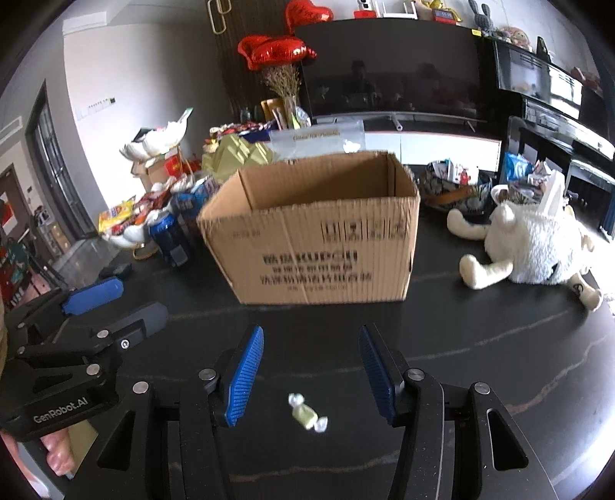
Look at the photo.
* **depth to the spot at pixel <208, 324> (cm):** 31.7
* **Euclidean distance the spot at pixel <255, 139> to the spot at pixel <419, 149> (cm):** 99.3
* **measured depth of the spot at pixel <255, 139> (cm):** 131.1
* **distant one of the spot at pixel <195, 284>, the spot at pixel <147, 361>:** spot at pixel <195, 284>
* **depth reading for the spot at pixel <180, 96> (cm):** 206.2
